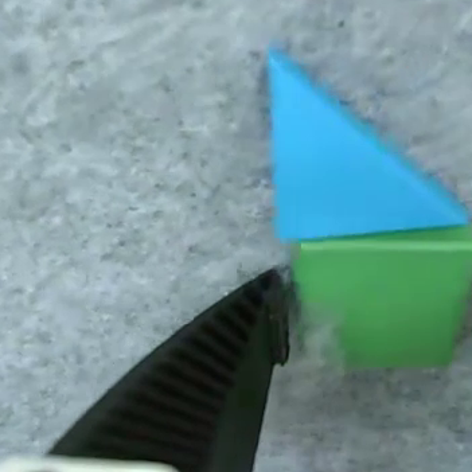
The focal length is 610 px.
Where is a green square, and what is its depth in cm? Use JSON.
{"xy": [390, 289], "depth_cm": 11.3}
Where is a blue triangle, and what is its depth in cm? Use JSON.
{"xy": [342, 184], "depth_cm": 9.9}
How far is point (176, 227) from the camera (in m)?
0.112
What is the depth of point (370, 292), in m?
0.113
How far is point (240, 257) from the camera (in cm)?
11.7
